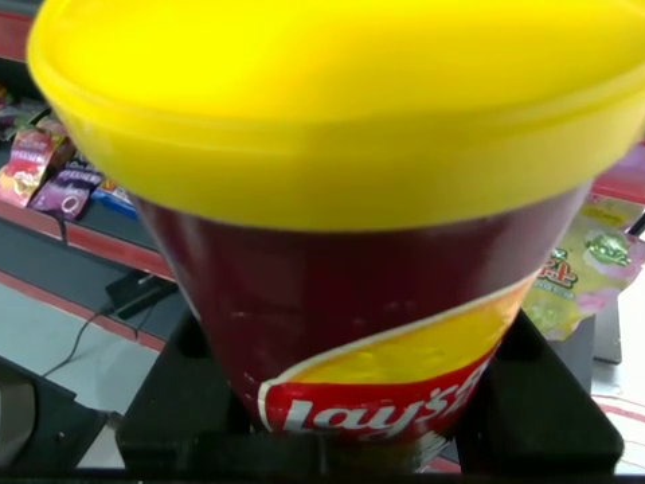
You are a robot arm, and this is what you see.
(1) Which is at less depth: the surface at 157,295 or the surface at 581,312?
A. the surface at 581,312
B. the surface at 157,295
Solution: A
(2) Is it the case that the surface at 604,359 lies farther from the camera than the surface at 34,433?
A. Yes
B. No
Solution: A
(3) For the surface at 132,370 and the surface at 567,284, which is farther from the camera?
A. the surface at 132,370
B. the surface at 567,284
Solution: A
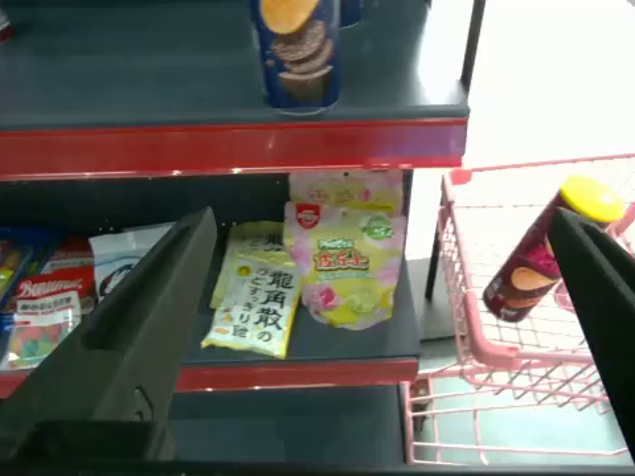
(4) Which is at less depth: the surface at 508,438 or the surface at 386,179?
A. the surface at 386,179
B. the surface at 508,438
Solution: A
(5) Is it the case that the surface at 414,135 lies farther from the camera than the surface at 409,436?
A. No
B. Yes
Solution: A
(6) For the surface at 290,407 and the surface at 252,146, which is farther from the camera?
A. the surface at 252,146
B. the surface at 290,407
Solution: B
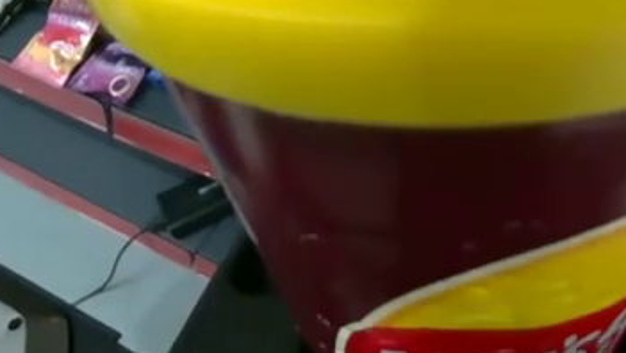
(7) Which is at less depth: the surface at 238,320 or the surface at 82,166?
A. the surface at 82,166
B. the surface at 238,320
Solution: B
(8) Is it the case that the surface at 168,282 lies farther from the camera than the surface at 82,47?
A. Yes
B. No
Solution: A
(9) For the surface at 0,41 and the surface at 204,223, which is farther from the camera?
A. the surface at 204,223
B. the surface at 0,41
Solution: A
